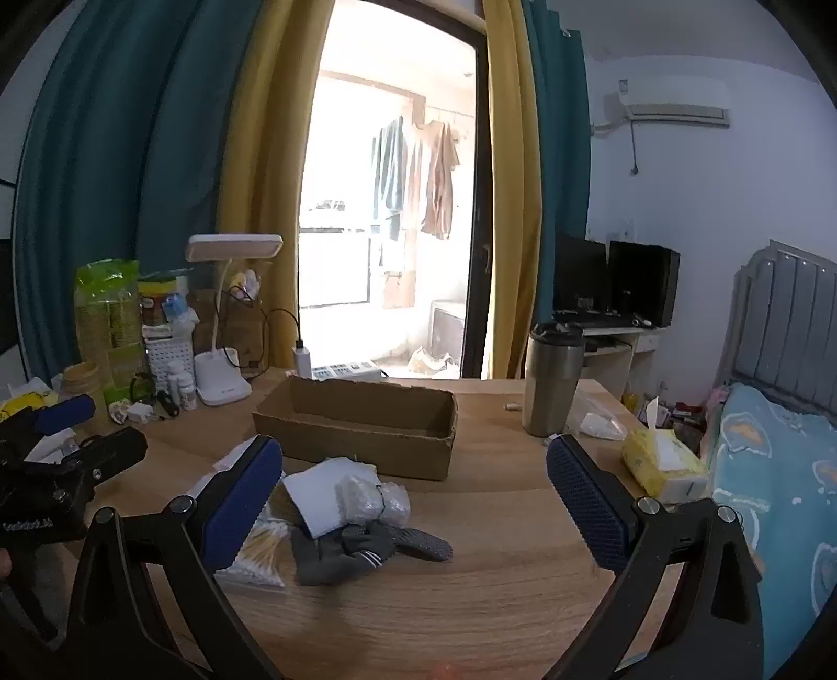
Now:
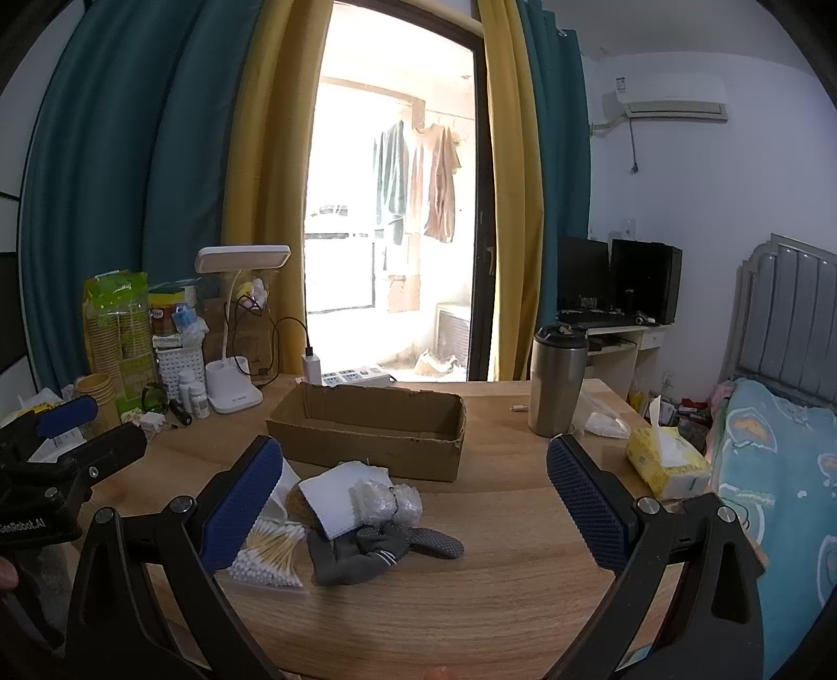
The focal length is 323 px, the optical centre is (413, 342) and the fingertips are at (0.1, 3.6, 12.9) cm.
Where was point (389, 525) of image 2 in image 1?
[375, 525]
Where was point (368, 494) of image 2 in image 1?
[354, 492]
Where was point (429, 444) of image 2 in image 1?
[419, 442]
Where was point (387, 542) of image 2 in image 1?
[373, 542]
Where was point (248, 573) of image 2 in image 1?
[229, 570]
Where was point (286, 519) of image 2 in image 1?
[270, 516]
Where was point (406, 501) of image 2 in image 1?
[393, 500]
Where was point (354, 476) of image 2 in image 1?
[341, 472]
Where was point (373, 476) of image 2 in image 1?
[360, 473]
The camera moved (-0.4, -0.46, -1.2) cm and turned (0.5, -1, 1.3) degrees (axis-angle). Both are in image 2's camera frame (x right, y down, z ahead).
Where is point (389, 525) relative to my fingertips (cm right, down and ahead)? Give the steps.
Same point in image 1: (375, 525)
Lens distortion: too large to triangulate
Estimated depth ~ 28.1 cm
Right of the camera ~ -2.4 cm
Down from the camera ~ 18.2 cm
Offset = (right, down, depth) - fingertips = (-2.4, 18.2, 28.1) - (0.1, 3.6, 12.9) = (-2.5, 14.6, 15.2) cm
Between the fingers? no
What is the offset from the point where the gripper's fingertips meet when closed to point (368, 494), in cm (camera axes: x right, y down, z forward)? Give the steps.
Same point in image 1: (354, 492)
Lens distortion: small
Corrected for the turn = (354, 492) rotated by (-0.5, 1, -1.3) degrees = (363, 496)
Shift in x = 363 - 368 = -5 px, too small to triangulate
Estimated depth ~ 29.6 cm
Right of the camera ~ -4.5 cm
Down from the camera ~ 15.3 cm
Offset = (right, down, depth) - fingertips = (-4.5, 15.3, 29.6) - (0.1, 3.6, 12.9) = (-4.6, 11.7, 16.7) cm
Between the fingers? no
